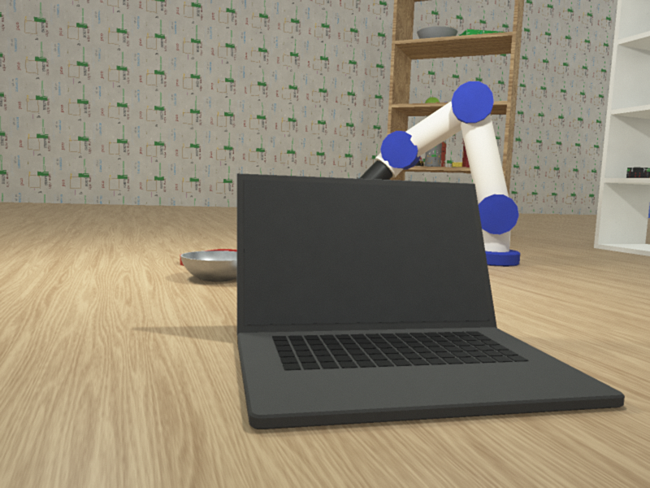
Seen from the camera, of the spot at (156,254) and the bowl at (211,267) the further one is the spot at (156,254).
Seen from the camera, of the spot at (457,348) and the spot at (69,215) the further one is the spot at (69,215).
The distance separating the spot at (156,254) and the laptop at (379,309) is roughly 32.3 in.
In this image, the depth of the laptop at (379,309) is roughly 26.1 in.
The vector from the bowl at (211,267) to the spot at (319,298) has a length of 14.2 in.
